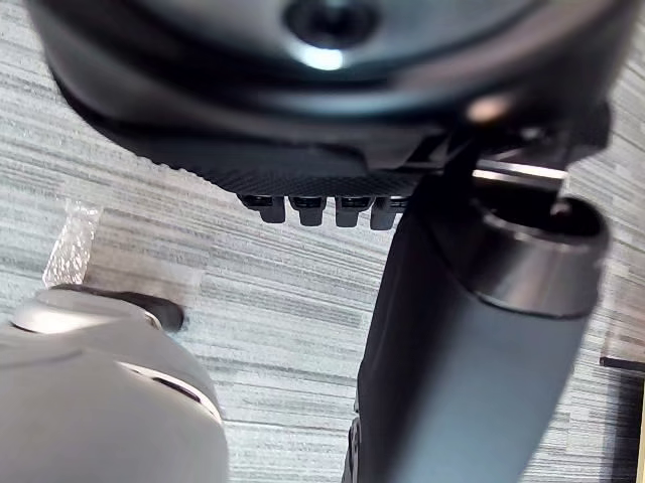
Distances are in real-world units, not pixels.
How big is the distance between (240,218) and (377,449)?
0.517m

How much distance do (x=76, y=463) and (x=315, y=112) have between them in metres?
0.181

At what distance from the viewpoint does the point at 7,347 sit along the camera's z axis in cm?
19.8

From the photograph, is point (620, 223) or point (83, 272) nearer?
point (83, 272)

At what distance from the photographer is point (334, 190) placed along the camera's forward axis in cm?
7.1

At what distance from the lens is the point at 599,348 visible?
0.777 m

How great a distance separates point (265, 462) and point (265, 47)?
64.0 cm

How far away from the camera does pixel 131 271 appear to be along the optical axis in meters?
0.484

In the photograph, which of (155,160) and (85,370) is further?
(85,370)

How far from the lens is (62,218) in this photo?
1.523 ft

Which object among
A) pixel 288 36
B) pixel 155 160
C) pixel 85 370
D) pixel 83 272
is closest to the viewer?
pixel 288 36

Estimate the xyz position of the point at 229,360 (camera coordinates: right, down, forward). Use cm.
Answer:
(-18.4, 18.1, 52.0)

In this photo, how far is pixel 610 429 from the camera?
2.545 ft

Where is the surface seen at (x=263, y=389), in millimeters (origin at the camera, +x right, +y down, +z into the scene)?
(-129, 238, 535)

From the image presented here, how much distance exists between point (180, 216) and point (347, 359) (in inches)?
15.64

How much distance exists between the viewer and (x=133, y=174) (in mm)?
495

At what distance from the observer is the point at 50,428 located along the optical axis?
0.140 m

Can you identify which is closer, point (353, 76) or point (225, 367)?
point (353, 76)

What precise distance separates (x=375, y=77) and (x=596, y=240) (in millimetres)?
40

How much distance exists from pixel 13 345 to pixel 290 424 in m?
0.445

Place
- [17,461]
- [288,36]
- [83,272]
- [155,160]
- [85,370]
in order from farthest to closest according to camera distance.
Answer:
[83,272] > [85,370] > [17,461] > [155,160] > [288,36]

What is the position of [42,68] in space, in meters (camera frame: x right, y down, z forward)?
(-0.479, -0.308, 0.477)

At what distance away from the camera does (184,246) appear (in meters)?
0.507
